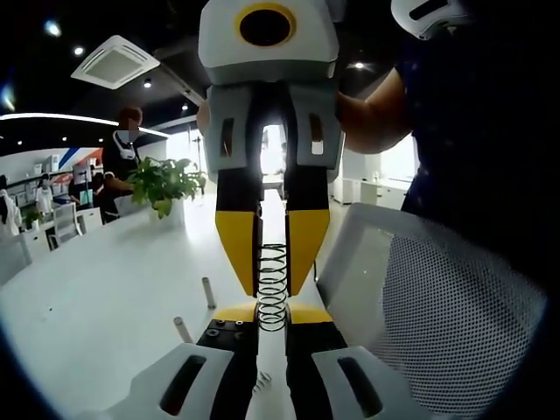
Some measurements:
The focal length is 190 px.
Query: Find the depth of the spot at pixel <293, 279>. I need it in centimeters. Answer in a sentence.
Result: The distance between the lens and the spot at pixel <293, 279> is 8.8 centimeters.
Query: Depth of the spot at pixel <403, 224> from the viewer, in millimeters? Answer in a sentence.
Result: Looking through the camera, the spot at pixel <403, 224> is about 208 millimeters away.
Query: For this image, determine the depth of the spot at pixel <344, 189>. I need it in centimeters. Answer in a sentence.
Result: The camera sees the spot at pixel <344, 189> at a depth of 430.4 centimeters.
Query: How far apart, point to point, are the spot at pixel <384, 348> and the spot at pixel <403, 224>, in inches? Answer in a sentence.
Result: The distance of the spot at pixel <384, 348> from the spot at pixel <403, 224> is about 6.5 inches.
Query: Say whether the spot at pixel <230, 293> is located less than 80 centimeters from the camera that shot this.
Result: yep
